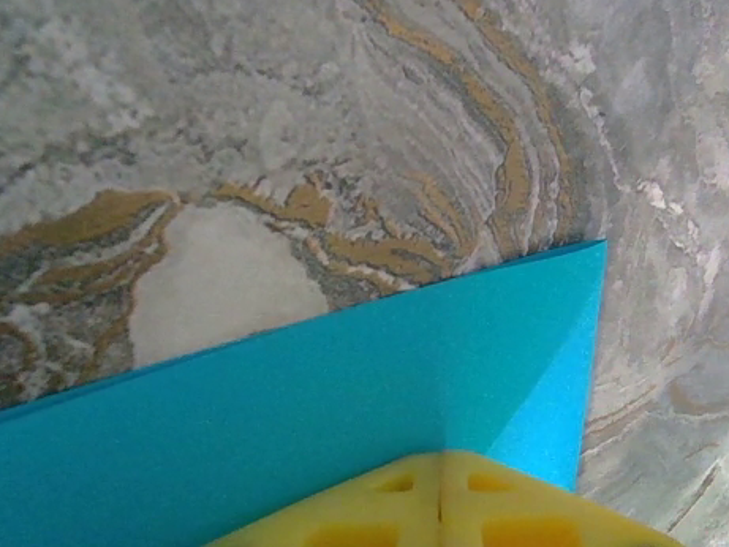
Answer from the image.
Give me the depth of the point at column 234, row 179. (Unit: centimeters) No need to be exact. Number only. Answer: 6
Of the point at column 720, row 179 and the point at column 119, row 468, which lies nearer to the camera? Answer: point at column 119, row 468
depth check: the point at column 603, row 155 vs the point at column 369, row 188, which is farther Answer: point at column 603, row 155
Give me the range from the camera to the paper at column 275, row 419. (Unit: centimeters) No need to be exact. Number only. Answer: 7
